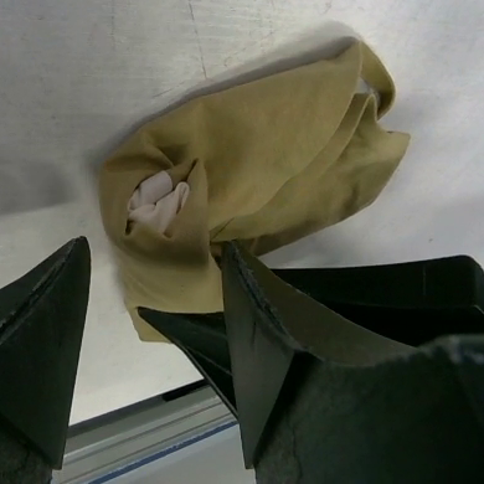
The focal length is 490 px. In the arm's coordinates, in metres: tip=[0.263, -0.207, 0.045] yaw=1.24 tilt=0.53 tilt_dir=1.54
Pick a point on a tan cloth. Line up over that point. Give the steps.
Tan cloth: at (282, 154)
Spot straight below the gripper: (143, 228)
Error right in the image ≈ 0.054 m
Error up in the image ≈ 0.008 m
Image right, in the arm's axes = (cos(yaw), sin(yaw)) = (cos(1.24), sin(1.24)) = (0.325, 0.946)
Image up, in the arm's axes = (-sin(yaw), cos(yaw)) = (-0.946, 0.325)
Move = error right × image right + error up × image up = 0.054 × (0.325, 0.946) + 0.008 × (-0.946, 0.325) = (0.010, 0.054) m
Goal = tip + move = (0.263, -0.207) + (0.010, 0.054) = (0.273, -0.153) m
Length of the move = √(0.010² + 0.054²) = 0.055 m
Lined up to begin with (within 0.02 m)? 0.055 ≥ 0.02, so no
